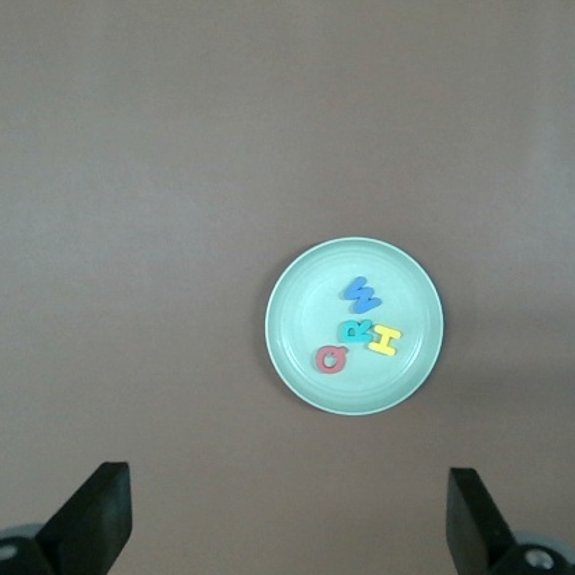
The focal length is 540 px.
Does the green plate at pixel [317, 304] stretch wider than 40 cm?
A. Yes
B. No
Answer: B
please estimate depth for the green plate at pixel [317, 304]
A. 32.8 cm
B. 116.3 cm
C. 61.8 cm
D. 219.0 cm
Answer: C
